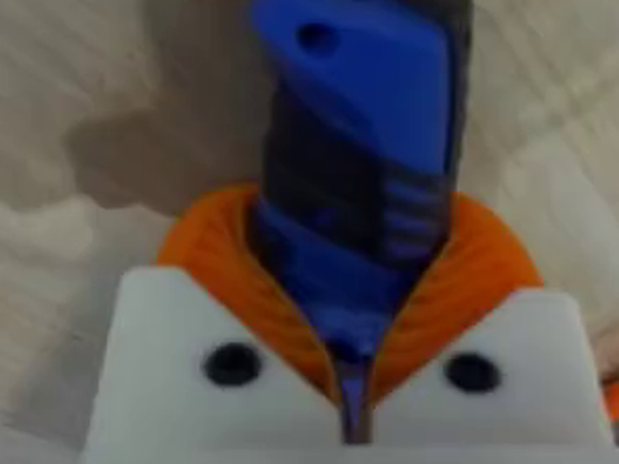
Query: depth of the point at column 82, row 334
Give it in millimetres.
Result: about 225 millimetres
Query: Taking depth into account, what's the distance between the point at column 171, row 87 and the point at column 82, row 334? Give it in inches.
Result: about 3.5 inches
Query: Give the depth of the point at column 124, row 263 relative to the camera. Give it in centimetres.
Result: about 20.8 centimetres
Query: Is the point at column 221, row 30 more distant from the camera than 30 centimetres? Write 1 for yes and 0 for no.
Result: 0
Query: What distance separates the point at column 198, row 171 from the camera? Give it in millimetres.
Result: about 190 millimetres
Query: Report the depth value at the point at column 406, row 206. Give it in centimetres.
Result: about 15.6 centimetres
